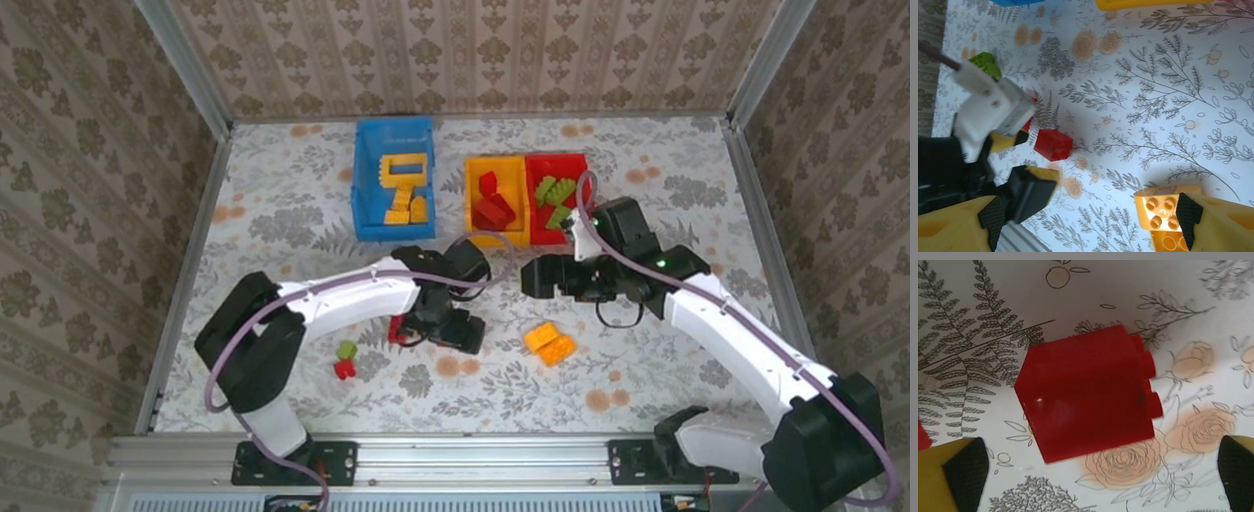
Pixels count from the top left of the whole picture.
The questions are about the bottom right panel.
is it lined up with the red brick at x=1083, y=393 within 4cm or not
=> Yes
